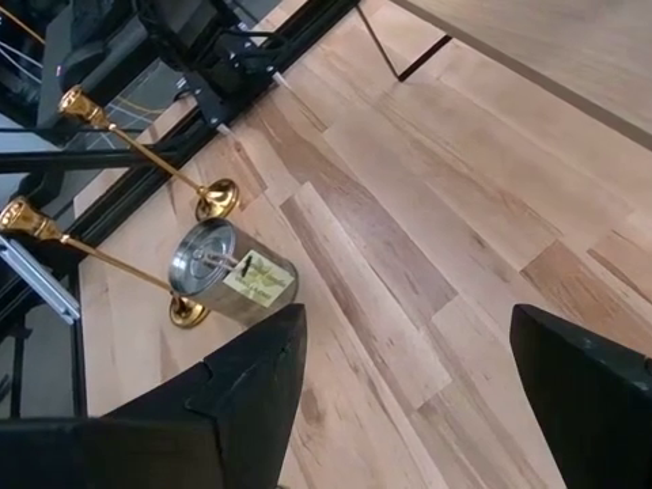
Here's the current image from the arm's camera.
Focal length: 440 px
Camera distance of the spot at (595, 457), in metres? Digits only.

0.069

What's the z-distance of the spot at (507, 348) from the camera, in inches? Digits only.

11.8

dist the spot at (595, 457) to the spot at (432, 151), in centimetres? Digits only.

37.8

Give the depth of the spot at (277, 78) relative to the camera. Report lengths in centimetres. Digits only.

63.3

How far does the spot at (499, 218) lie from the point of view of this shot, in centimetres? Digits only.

34.9

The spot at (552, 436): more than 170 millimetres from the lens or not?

No

